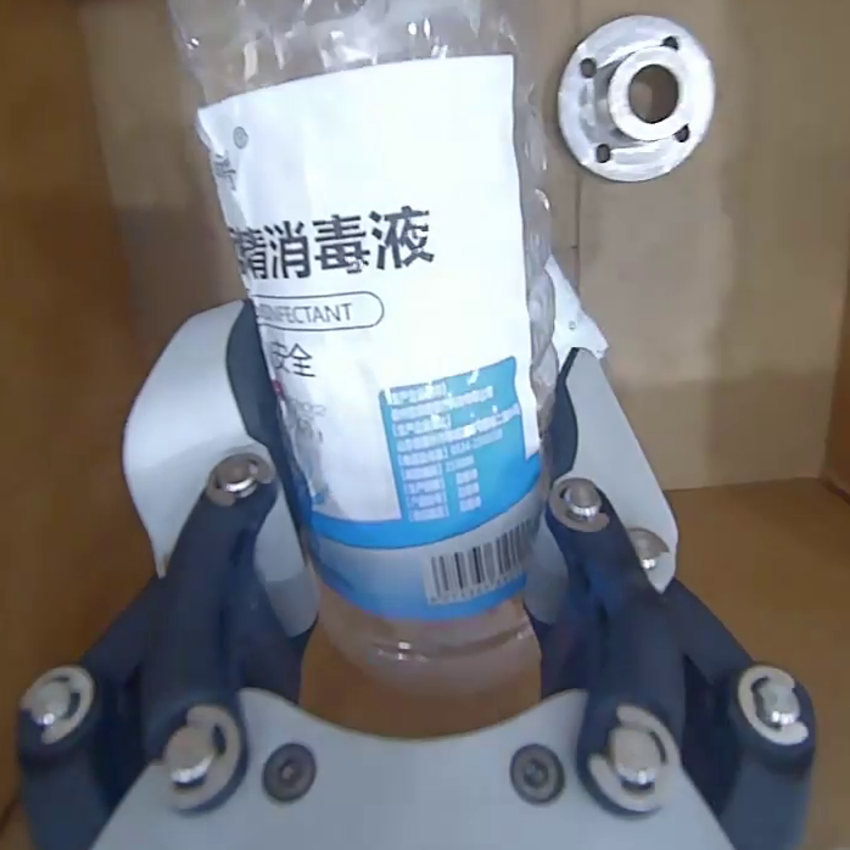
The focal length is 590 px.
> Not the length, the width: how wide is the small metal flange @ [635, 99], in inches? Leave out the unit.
2.3
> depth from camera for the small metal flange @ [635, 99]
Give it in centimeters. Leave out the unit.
21.3
